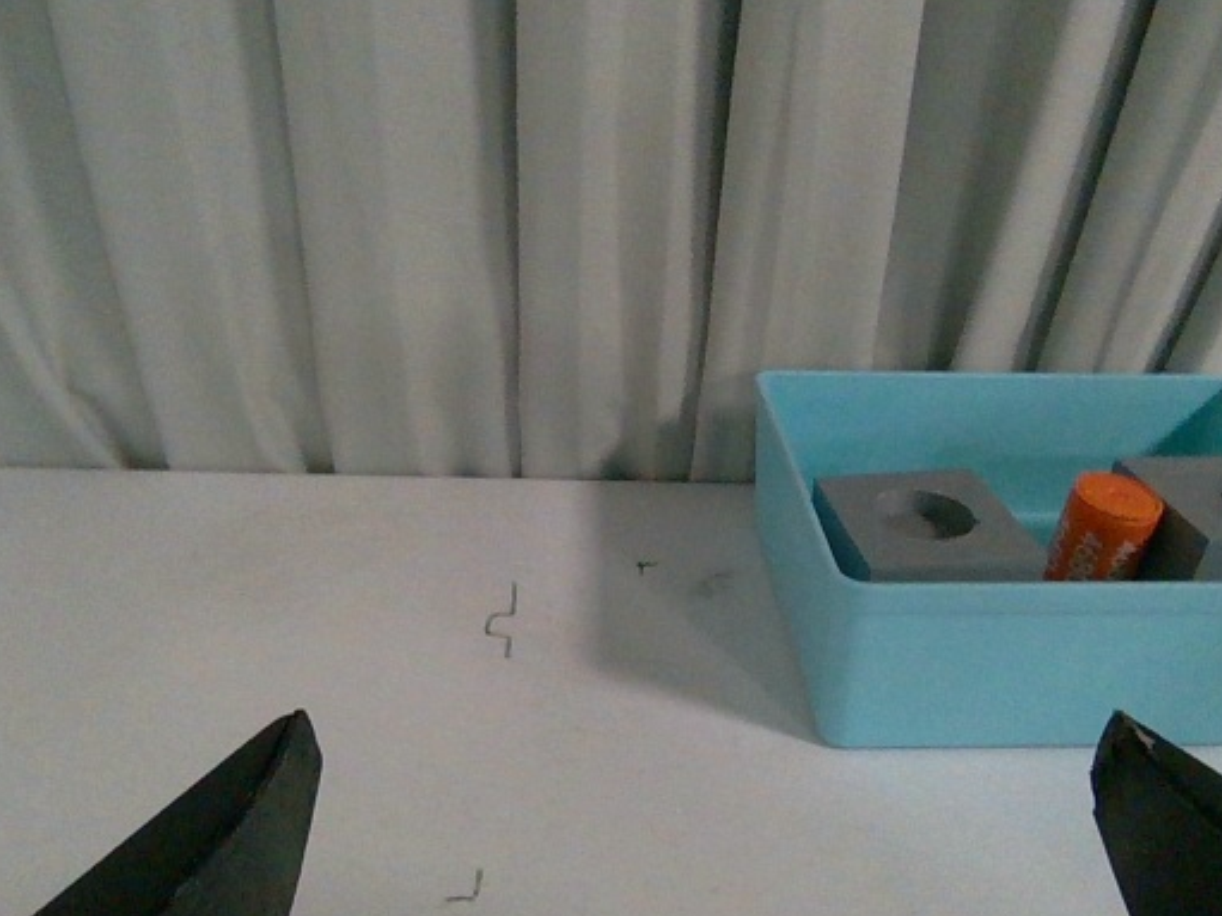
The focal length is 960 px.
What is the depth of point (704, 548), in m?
0.614
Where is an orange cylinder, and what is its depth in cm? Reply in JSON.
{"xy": [1113, 510], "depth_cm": 47.3}
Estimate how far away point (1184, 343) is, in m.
0.629
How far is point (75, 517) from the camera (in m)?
0.635
